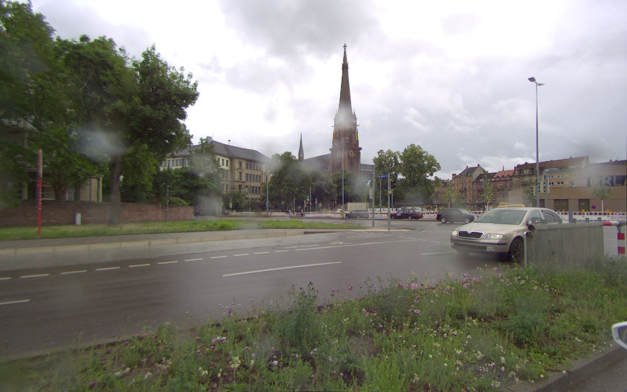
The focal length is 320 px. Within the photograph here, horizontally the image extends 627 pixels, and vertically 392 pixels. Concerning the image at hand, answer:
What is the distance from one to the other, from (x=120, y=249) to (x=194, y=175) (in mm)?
49395

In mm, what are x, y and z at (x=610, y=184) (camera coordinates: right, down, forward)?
(42343, -1955, 46254)

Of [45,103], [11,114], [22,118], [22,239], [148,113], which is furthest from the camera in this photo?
[22,118]

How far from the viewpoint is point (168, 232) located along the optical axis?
14999 millimetres

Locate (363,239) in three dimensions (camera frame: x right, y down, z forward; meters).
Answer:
(1.89, 1.58, 12.74)

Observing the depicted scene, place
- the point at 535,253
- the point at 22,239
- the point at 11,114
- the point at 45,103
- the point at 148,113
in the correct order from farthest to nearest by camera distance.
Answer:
the point at 11,114 → the point at 45,103 → the point at 148,113 → the point at 22,239 → the point at 535,253

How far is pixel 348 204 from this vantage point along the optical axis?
6318 centimetres

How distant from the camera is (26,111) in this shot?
3330 centimetres

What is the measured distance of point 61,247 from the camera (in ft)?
37.4

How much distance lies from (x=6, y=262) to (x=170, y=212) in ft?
125

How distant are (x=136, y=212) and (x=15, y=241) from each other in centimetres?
2967

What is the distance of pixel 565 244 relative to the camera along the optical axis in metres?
6.25

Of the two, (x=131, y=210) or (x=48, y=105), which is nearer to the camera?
(x=48, y=105)

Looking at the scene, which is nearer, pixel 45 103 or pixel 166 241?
pixel 166 241

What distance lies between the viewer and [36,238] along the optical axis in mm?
12566

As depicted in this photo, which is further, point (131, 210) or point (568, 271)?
point (131, 210)

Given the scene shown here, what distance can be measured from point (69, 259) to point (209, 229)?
282 inches

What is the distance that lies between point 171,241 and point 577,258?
13.1 m

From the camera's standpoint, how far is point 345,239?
13.2 m

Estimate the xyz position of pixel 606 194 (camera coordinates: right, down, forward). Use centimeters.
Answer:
(3692, -48, 4080)

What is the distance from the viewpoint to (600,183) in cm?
4095

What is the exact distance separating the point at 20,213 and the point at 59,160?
17.6 ft

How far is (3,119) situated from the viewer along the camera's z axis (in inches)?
1472
